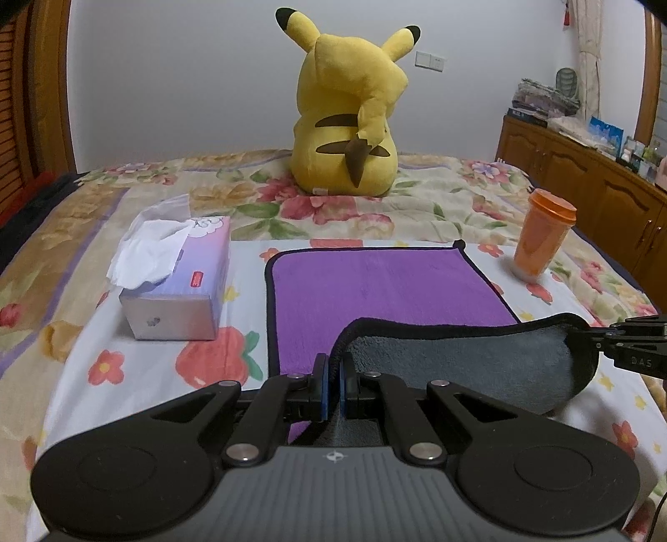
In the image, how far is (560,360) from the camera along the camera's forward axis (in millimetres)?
217

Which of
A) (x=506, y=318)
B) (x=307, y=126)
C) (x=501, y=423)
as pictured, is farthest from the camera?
(x=307, y=126)

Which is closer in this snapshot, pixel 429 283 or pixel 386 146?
pixel 429 283

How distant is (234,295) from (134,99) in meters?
1.554

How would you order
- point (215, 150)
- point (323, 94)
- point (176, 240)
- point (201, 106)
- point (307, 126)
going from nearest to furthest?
point (176, 240)
point (323, 94)
point (307, 126)
point (201, 106)
point (215, 150)

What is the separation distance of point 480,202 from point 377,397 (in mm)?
762

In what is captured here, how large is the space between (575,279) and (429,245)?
0.328 m

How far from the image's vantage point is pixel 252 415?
0.244ft

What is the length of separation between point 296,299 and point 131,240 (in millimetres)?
188

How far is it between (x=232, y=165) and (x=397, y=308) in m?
0.641

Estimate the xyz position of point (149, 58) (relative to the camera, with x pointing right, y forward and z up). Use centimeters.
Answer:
(-92.9, 100.0, 114.1)

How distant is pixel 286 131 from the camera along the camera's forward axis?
1.438 m

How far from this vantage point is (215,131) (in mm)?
1360

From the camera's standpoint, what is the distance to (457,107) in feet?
4.933

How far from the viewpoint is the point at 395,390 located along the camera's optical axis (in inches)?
3.57

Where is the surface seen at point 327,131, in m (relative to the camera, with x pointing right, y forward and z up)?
(-0.020, 0.570, 0.317)

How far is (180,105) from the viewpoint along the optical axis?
47.99 inches

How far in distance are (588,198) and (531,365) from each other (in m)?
1.452

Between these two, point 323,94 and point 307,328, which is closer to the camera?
point 307,328

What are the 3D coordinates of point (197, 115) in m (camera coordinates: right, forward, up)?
(-0.706, 1.280, 0.876)

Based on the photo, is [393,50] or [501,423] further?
[393,50]

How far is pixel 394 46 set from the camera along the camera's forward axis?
1.872 feet

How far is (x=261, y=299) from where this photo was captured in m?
0.331
